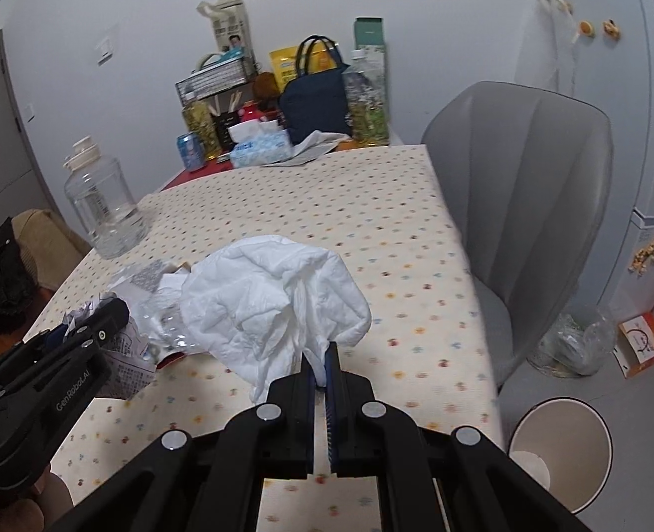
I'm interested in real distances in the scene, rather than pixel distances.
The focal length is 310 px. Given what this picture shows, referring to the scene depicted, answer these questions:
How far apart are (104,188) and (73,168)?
0.080 metres

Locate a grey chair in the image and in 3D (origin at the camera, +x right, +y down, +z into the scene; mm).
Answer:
(530,200), at (408, -133, 506)

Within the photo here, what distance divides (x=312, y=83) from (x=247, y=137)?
21.5 centimetres

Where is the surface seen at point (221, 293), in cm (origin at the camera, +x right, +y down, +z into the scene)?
(-4.6, 1.2, 12.7)

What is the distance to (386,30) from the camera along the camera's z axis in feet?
2.614

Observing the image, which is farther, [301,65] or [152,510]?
[301,65]

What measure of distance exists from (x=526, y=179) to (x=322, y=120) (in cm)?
49.8

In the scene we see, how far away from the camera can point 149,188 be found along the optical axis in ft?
3.991

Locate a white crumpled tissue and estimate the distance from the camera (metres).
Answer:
[275, 300], 0.115 metres

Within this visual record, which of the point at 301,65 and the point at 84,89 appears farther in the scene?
the point at 84,89

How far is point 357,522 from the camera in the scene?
0.451ft

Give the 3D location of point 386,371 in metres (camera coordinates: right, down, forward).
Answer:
(0.047, 0.081, 0.225)

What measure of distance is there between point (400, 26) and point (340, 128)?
51.9cm

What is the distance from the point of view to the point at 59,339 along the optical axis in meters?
0.132

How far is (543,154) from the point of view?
0.457m

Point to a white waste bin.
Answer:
[560, 454]

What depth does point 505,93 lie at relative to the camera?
521 mm

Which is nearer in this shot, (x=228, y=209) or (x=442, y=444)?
(x=442, y=444)

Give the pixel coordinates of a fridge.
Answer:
[639, 80]

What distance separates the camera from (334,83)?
650 millimetres

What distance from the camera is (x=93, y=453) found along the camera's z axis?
0.180 meters
